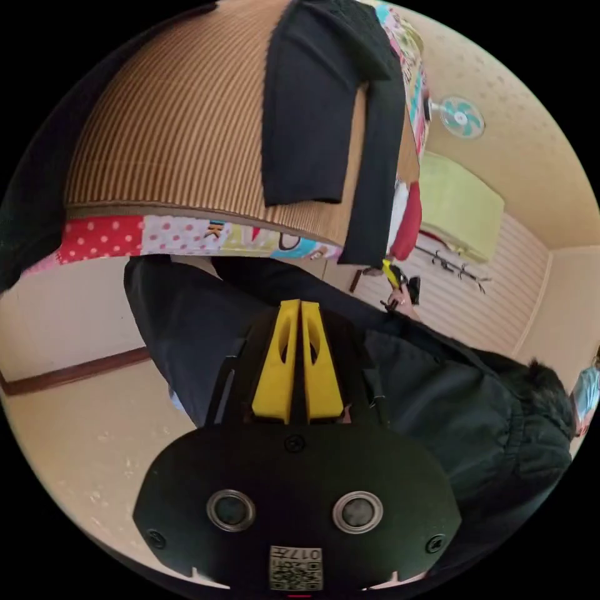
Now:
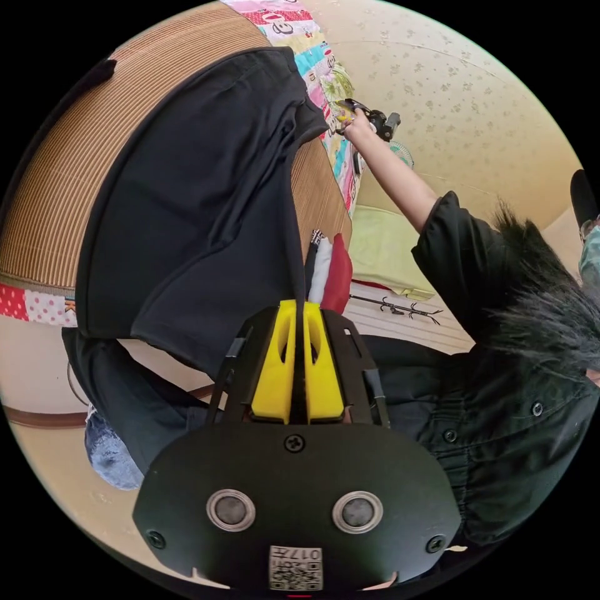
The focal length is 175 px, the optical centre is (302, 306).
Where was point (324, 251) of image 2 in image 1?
[401, 196]
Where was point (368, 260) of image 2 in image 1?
[428, 208]
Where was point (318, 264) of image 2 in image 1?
[395, 209]
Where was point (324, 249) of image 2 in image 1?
[401, 195]
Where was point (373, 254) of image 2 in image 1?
[434, 203]
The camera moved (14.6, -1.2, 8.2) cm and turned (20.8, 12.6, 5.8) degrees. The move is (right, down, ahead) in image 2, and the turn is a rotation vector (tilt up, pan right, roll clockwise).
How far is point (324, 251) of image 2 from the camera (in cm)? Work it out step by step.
Same point in image 1: (401, 196)
Lens distortion: too large to triangulate
Depth ~ 74.6 cm
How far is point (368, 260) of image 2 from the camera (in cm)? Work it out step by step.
Same point in image 1: (428, 208)
Lens distortion: too large to triangulate
Depth ~ 204.5 cm
